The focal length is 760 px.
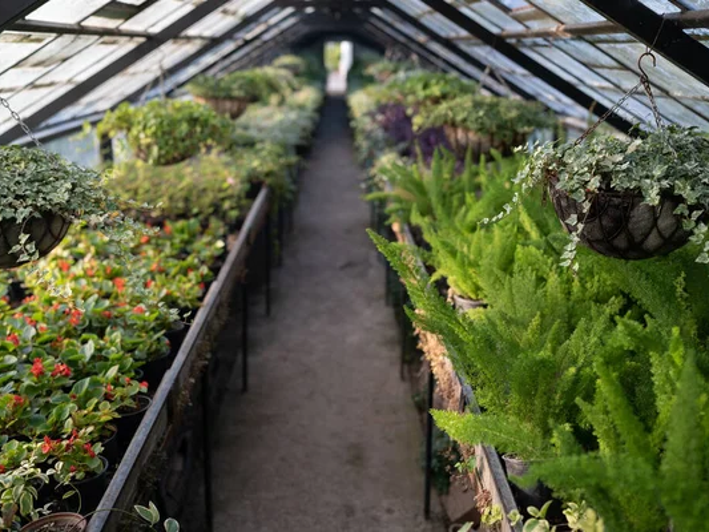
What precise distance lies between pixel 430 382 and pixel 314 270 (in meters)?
3.88

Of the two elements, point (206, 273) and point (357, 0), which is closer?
point (206, 273)

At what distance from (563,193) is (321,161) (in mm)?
11451

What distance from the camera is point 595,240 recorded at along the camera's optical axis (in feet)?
5.80

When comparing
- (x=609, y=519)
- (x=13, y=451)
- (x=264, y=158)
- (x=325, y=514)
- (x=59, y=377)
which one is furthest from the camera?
(x=264, y=158)

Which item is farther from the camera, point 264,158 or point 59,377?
point 264,158

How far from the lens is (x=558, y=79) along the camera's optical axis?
168 inches

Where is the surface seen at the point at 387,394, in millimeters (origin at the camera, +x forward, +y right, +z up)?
(4694, 204, -789)

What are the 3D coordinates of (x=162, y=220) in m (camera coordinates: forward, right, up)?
(4.94, -1.24, 0.30)

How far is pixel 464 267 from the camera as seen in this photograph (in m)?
2.94

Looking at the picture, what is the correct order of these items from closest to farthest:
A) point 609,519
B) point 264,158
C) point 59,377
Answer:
point 609,519
point 59,377
point 264,158

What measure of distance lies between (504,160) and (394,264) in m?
2.26

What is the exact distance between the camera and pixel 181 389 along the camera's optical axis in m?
2.76

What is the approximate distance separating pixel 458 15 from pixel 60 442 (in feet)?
10.1

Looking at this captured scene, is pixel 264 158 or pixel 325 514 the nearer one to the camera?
pixel 325 514

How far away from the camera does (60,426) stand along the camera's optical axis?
221 cm

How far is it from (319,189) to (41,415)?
28.5 ft

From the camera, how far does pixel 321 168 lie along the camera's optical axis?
40.8 feet

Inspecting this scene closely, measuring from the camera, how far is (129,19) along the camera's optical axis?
370 cm

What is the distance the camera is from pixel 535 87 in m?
5.61

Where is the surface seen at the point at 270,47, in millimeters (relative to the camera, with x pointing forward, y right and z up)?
(13018, -1432, 3738)

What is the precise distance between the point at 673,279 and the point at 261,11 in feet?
14.8

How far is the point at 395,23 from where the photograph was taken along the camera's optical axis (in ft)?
26.0
